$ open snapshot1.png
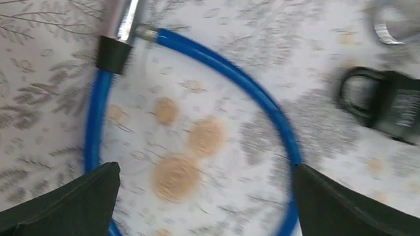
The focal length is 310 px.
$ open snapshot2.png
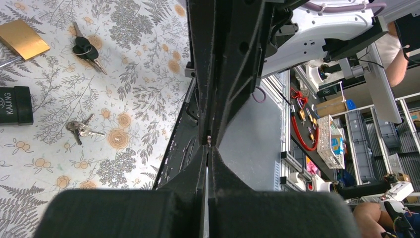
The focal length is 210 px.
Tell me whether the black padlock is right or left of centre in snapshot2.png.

left

